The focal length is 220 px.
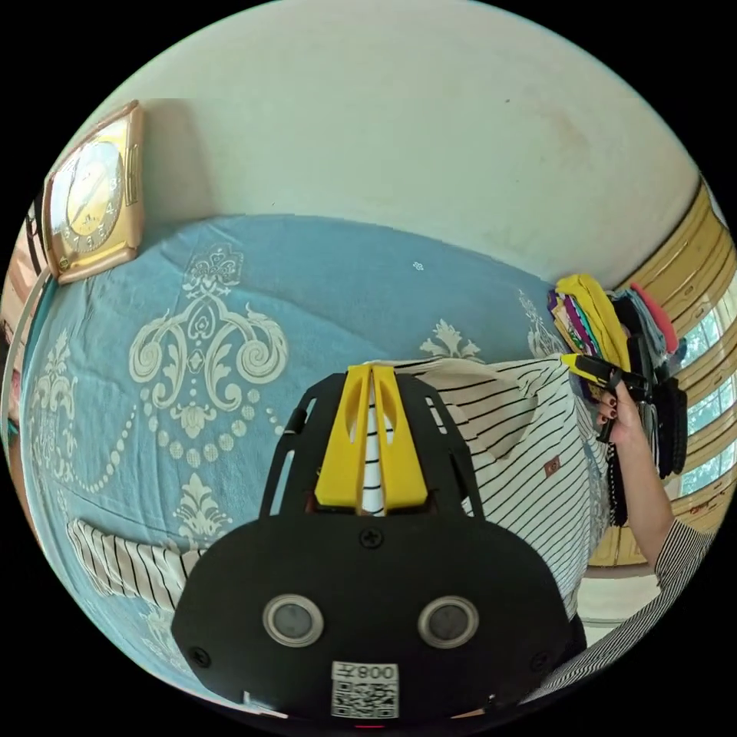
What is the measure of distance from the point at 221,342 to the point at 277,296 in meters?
0.16

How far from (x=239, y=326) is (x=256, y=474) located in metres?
0.29

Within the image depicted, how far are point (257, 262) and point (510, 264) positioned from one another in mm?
1192

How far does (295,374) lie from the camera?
0.39m

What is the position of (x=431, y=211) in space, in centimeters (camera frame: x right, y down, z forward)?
(22.7, -62.3, 65.7)

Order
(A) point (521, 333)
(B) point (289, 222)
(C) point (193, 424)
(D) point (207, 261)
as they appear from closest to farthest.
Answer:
(C) point (193, 424), (D) point (207, 261), (B) point (289, 222), (A) point (521, 333)

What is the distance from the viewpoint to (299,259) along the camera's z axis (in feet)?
1.64

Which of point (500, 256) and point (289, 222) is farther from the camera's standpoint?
point (500, 256)

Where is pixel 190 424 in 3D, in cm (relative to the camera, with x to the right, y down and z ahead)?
(-32.5, 8.6, 29.9)

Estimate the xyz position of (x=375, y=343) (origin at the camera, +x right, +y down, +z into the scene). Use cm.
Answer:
(0.9, -7.2, 46.8)

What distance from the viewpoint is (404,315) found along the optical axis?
1.723ft

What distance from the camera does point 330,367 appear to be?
41.7cm

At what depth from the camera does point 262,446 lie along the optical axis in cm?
32.9

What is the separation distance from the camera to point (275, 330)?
412 mm

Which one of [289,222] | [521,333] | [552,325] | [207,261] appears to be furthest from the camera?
[552,325]

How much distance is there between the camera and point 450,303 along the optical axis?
1.968 ft

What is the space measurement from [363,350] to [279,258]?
34.0 centimetres

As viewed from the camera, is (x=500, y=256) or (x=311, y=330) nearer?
(x=311, y=330)

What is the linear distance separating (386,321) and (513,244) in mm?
909

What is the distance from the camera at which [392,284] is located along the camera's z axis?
1.822 feet

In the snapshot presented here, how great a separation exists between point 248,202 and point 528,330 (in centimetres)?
111.9

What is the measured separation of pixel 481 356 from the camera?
21.95 inches

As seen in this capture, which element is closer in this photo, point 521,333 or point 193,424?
point 193,424
